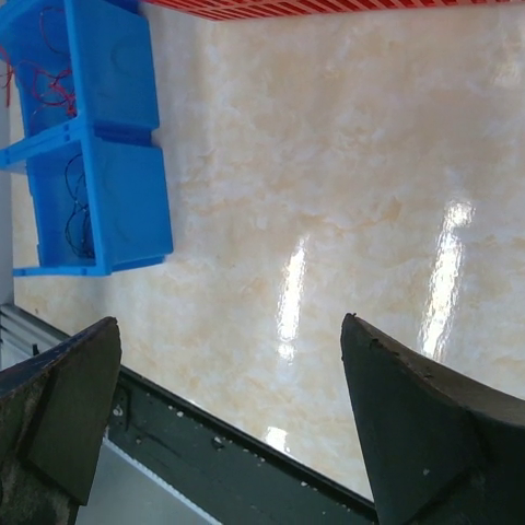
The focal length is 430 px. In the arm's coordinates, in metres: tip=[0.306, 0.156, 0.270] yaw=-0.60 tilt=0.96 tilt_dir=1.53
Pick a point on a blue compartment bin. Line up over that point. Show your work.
Blue compartment bin: at (91, 44)
Going straight down, the gripper lands at: (422, 266)
Error right in the picture ~ -0.306 m
Error up in the picture ~ 0.214 m
Picture right, in the arm's axes = (cos(yaw), sin(yaw)) = (cos(-0.60), sin(-0.60)) = (0.825, -0.565)
Picture up, in the arm's axes = (-sin(yaw), cos(yaw)) = (0.565, 0.825)
Move = error right * picture right + error up * picture up = -0.306 * (0.825, -0.565) + 0.214 * (0.565, 0.825) = (-0.132, 0.349) m
New position = tip + move = (0.306, 0.156) + (-0.132, 0.349) = (0.174, 0.505) m
Distance to move = sqrt((-0.132)**2 + 0.349**2) = 0.373 m
Lined up already (within 0.02 m)? 0.373 >= 0.02, so no
